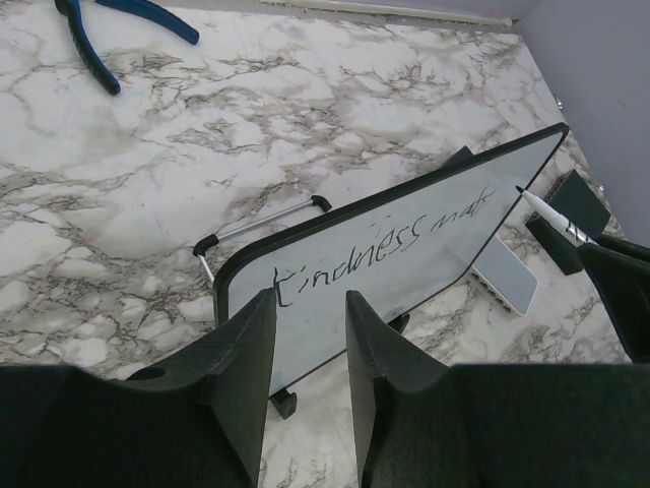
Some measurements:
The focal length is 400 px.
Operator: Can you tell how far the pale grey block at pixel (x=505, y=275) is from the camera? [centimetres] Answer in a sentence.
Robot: The range from the camera to the pale grey block at pixel (x=505, y=275) is 49.9 cm.
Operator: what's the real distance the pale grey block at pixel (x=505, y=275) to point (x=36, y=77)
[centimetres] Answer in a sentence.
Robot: The straight-line distance between the pale grey block at pixel (x=505, y=275) and point (x=36, y=77) is 53.9 cm.
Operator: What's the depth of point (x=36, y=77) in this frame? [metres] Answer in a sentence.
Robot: Point (x=36, y=77) lies at roughly 0.352 m from the camera.
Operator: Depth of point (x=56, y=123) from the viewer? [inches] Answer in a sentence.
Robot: Point (x=56, y=123) appears at a camera distance of 13.7 in.
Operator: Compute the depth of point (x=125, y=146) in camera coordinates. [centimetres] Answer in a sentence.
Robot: Seen from the camera, point (x=125, y=146) lies at a depth of 36.7 cm.
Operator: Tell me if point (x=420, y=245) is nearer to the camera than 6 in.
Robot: nope
